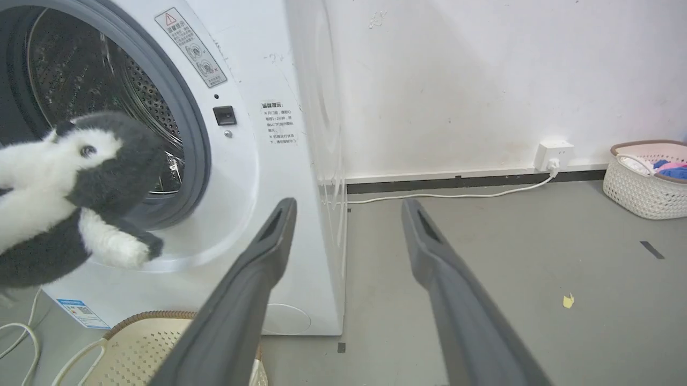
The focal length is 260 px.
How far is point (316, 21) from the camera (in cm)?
38.9
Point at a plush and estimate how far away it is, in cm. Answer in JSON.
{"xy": [54, 177], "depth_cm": 23.4}
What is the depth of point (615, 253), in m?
0.635
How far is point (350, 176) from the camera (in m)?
0.944
